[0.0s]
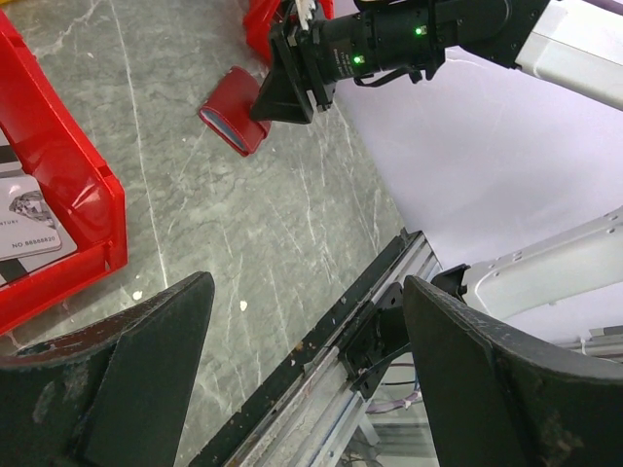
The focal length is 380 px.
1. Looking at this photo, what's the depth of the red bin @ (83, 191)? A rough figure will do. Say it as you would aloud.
Twenty-five centimetres.
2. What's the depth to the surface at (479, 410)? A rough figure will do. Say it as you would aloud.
Eight centimetres.
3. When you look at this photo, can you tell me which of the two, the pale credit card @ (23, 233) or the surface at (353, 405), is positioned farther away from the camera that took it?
The surface at (353, 405).
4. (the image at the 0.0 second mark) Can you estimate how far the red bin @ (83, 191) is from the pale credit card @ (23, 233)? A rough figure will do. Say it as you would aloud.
Five centimetres.
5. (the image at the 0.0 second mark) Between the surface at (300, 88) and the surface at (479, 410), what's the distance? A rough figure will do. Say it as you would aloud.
Thirty-six centimetres.
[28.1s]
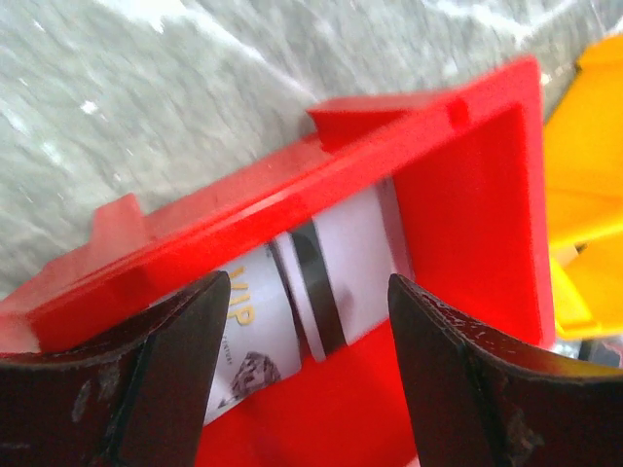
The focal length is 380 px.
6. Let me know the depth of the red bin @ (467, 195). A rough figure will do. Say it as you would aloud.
Fourteen centimetres.
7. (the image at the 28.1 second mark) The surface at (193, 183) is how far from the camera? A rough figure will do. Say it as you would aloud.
Fifteen centimetres.
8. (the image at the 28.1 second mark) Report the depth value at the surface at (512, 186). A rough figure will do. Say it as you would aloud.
Thirteen centimetres.
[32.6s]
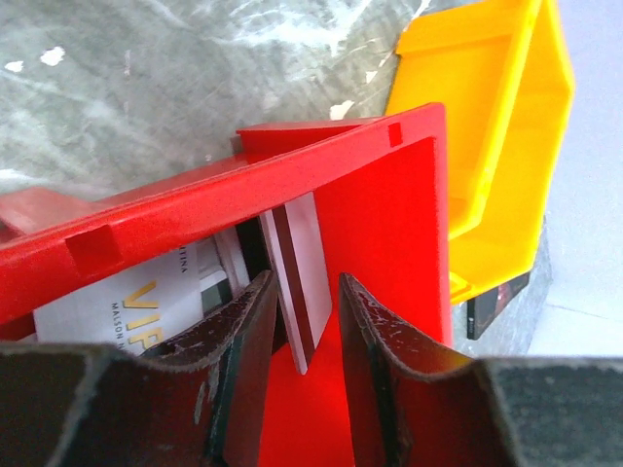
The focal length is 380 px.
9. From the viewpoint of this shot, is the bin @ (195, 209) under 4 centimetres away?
No.
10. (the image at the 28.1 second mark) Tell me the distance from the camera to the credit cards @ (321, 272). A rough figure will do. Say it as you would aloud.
Seventeen centimetres.
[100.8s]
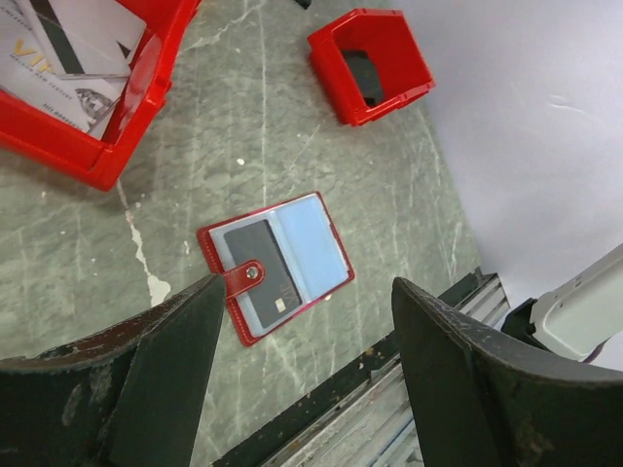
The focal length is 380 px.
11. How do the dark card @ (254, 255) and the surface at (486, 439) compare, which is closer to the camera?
The surface at (486, 439).
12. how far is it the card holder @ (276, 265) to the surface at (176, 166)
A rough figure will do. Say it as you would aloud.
Twelve centimetres.
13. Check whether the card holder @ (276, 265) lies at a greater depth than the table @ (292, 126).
No.
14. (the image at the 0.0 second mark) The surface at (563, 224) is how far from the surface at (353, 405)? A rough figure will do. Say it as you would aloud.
Forty-six centimetres.
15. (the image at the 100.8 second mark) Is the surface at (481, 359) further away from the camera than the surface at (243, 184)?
No.
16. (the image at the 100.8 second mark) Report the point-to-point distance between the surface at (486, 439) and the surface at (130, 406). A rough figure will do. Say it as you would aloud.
Seven centimetres.
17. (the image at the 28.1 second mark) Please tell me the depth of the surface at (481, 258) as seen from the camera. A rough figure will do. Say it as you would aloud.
Sixteen centimetres.
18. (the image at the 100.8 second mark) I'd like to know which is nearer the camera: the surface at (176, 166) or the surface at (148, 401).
The surface at (148, 401).
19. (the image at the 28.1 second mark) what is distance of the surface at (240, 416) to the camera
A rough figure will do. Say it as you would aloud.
Seventeen centimetres.
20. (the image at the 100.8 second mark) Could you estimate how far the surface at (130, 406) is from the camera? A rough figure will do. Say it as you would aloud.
Seven centimetres.
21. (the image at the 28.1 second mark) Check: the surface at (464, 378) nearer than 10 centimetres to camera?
Yes.
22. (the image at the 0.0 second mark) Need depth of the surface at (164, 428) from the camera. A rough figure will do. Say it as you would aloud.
Ten centimetres.
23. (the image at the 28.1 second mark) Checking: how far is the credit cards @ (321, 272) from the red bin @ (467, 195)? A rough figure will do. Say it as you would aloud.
Seven centimetres.
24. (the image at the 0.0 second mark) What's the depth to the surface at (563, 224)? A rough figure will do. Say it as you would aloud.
Sixty-three centimetres.
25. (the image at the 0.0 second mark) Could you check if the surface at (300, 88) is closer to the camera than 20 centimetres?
No.
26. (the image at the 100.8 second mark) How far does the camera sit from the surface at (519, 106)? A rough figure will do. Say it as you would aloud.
Sixty-five centimetres.
